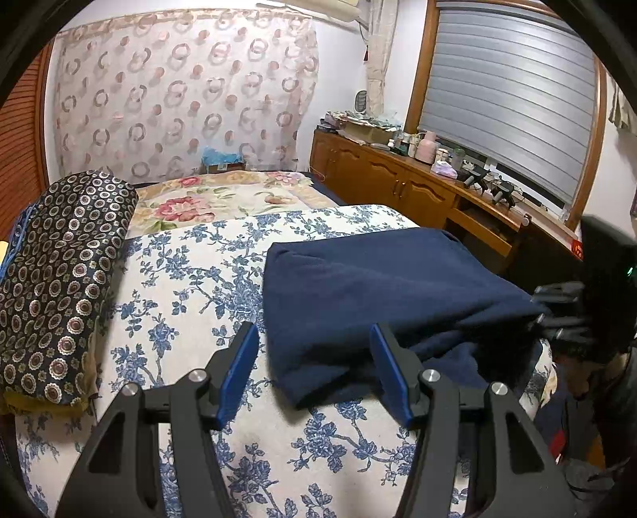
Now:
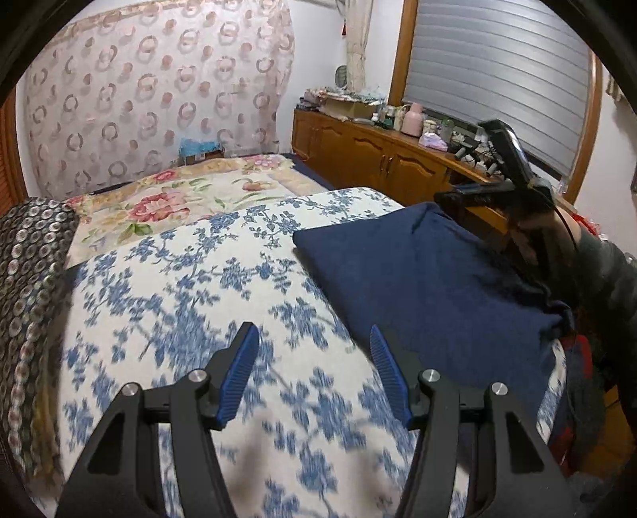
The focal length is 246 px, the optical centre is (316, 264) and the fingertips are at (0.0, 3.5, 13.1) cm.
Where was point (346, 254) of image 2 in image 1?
[363, 262]
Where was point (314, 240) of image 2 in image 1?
[335, 247]
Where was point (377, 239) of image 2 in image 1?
[393, 251]
